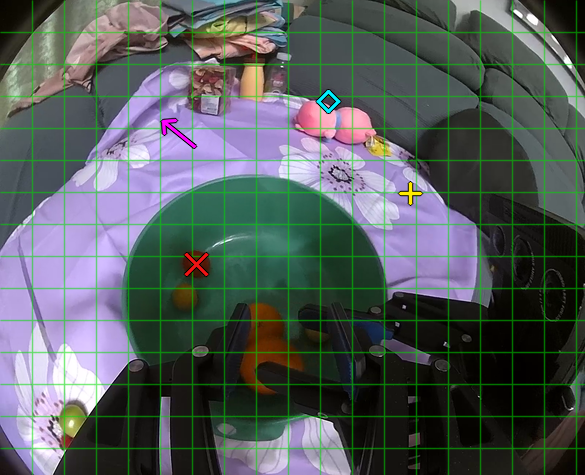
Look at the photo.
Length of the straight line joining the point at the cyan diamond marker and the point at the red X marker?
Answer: 0.569 meters
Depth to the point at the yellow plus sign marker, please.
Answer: 0.413 meters
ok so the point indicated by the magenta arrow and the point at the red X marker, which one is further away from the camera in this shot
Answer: The point indicated by the magenta arrow
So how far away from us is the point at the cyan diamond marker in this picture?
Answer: 0.525 meters
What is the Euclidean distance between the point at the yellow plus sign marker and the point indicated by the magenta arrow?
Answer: 0.567 meters
